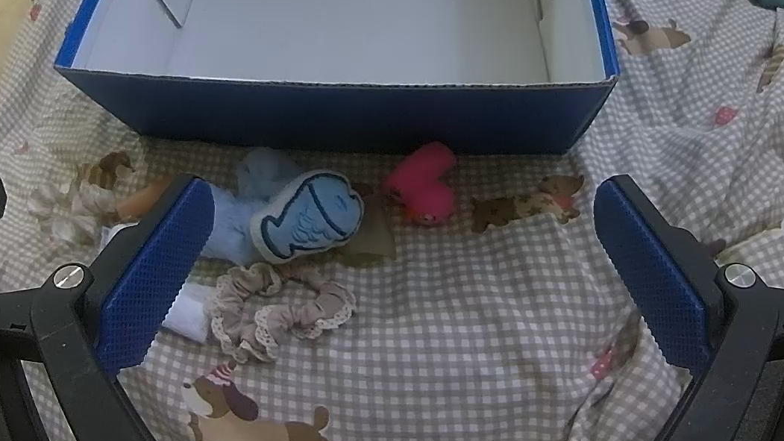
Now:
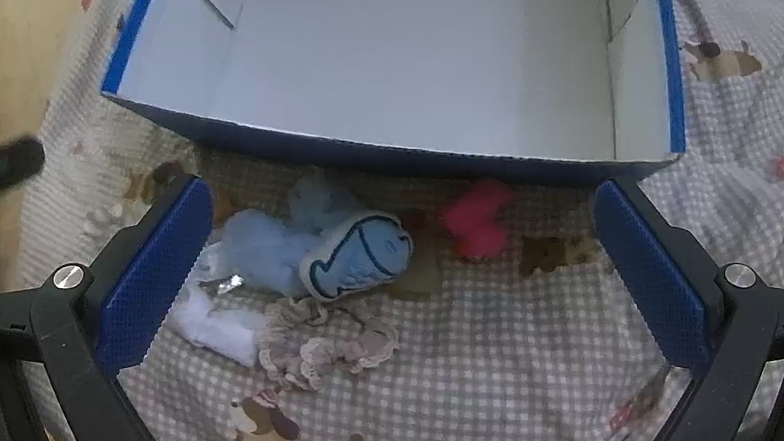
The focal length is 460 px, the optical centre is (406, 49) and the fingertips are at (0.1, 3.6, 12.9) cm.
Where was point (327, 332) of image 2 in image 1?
[281, 301]
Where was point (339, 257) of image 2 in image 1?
[290, 212]
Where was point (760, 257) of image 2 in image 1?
[713, 189]
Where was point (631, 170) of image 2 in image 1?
[570, 98]
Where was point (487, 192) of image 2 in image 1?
[432, 153]
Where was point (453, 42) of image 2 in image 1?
[392, 26]
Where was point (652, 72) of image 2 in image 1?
[583, 30]
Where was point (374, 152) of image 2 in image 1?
[322, 93]
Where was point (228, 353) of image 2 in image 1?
[179, 329]
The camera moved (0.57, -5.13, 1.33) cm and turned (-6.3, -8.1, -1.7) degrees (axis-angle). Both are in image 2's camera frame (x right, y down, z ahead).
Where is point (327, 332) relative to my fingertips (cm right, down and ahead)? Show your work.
In image 1: (281, 301)
Lens distortion: too large to triangulate
Depth by eye ≈ 22.5 cm
Right of the camera ≈ -4.5 cm
Down from the camera ≈ 16.2 cm
From the fingertips = (right, down, depth) - fingertips = (-4.5, 16.2, 22.5) - (0.1, 3.6, 12.9) = (-4.6, 12.6, 9.6) cm
Would the fingertips close on that exact spot? no
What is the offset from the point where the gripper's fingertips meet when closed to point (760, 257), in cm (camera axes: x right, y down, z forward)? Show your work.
In image 1: (713, 189)
Lens distortion: too large to triangulate
Depth by eye ≈ 17.2 cm
Right of the camera ≈ 18.9 cm
Down from the camera ≈ 11.1 cm
From the fingertips = (right, down, depth) - fingertips = (18.9, 11.1, 17.2) - (0.1, 3.6, 12.9) = (18.8, 7.5, 4.3) cm
Would the fingertips close on that exact spot? no
